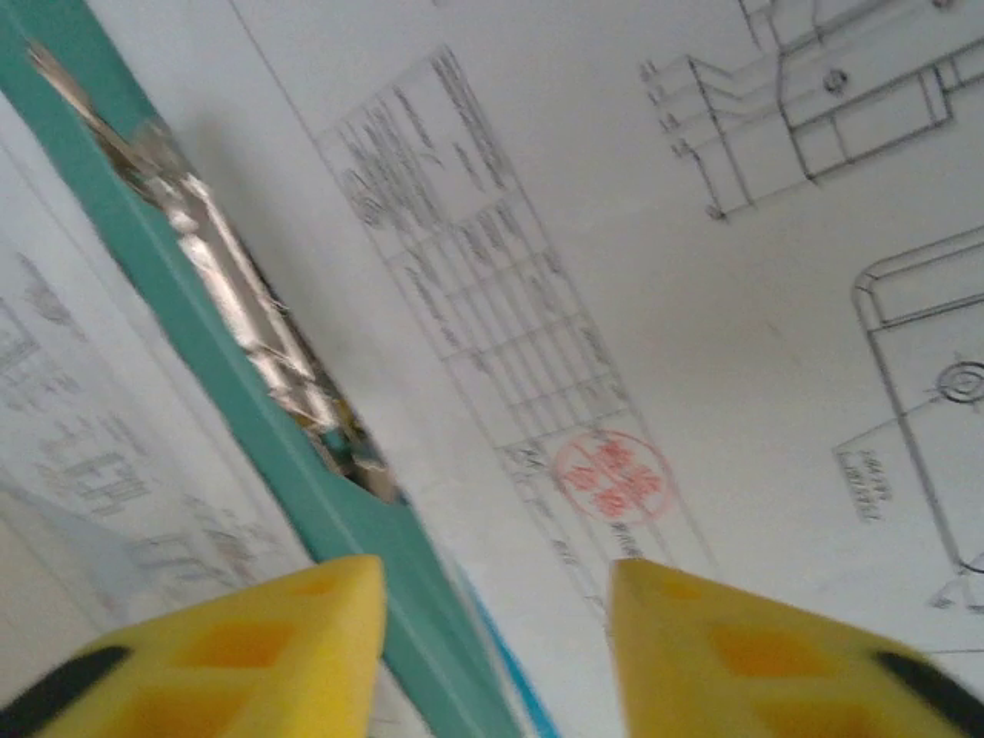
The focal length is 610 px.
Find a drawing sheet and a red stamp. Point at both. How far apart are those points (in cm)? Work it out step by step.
Drawing sheet: pixel (631, 265), depth ~ 11.0 cm
Red stamp: pixel (612, 475), depth ~ 13.4 cm
Offset across the image ~ 4.3 cm
Depth offset = 13.4 - 11.0 = 2.4 cm
Total distance = sqrt(offset across the image**2 + depth offset**2) = sqrt(4.3**2 + 2.4**2) = 4.9 cm
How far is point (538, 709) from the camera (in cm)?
18.7
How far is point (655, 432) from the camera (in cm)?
12.4
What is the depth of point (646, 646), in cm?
7.5
